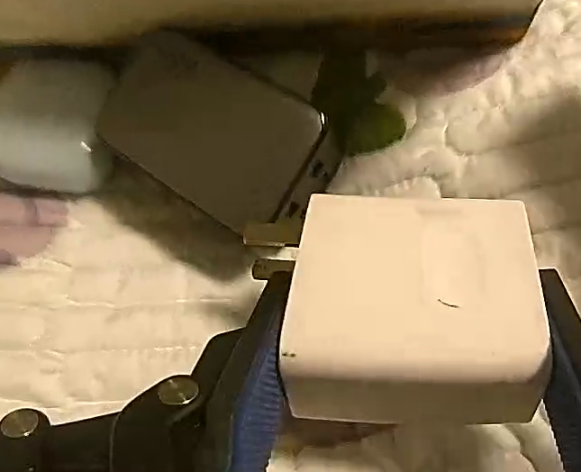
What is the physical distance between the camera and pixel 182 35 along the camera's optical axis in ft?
0.51

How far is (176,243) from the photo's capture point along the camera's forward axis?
0.17 metres

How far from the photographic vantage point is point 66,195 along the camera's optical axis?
0.576 feet

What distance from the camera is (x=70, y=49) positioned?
6.81 inches

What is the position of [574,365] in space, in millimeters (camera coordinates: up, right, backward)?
(-23, 46, -82)

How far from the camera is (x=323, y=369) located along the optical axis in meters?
0.10

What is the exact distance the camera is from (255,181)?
0.15 meters

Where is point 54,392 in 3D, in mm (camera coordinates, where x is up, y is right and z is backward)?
(-47, -70, -147)

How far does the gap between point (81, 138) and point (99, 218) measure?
2.6cm

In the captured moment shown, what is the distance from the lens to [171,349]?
15.4 centimetres

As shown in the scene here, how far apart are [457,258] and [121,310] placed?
10.0 cm

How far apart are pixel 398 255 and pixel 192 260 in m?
0.07

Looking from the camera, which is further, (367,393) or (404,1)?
(404,1)

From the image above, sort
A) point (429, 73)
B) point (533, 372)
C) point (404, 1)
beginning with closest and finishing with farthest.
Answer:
point (533, 372)
point (404, 1)
point (429, 73)

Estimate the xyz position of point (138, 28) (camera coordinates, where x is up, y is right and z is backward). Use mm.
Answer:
(61, -49, -159)

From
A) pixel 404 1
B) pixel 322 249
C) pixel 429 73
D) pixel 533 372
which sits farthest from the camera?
pixel 429 73

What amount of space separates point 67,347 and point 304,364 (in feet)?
0.29

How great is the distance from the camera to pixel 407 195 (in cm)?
16.1

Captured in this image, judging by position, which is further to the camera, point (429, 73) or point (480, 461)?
point (429, 73)

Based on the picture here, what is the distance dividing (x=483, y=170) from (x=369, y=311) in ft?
0.25

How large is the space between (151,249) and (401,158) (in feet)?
0.27

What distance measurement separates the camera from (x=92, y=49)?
174 mm

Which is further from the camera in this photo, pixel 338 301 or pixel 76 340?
pixel 76 340
